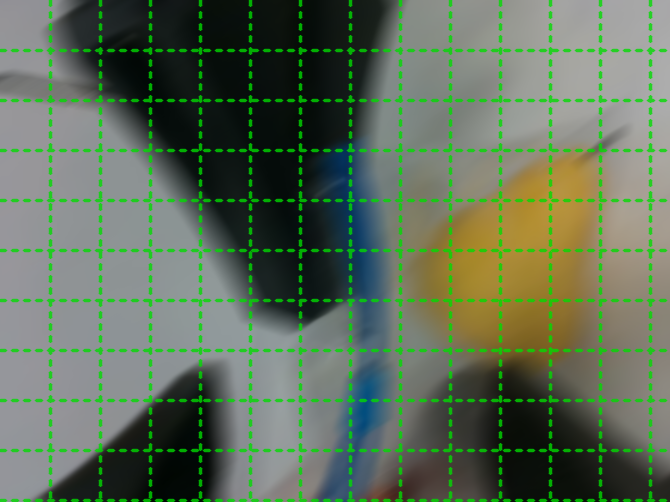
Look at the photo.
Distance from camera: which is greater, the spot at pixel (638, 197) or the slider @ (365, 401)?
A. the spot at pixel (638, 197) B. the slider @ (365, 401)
A
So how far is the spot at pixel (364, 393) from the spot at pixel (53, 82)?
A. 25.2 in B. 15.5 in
B
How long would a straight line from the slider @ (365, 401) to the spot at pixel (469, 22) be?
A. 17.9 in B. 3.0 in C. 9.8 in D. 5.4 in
C
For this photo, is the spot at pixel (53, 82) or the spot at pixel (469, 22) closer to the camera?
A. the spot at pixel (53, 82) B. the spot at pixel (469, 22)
B
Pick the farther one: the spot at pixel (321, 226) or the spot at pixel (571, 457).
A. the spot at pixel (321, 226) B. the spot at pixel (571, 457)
A
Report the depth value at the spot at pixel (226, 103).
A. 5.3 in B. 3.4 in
B
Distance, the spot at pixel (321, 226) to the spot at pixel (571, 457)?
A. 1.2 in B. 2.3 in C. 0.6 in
B
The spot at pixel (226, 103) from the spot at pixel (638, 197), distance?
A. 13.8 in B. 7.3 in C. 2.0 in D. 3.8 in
B
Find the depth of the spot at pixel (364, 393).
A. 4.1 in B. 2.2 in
A
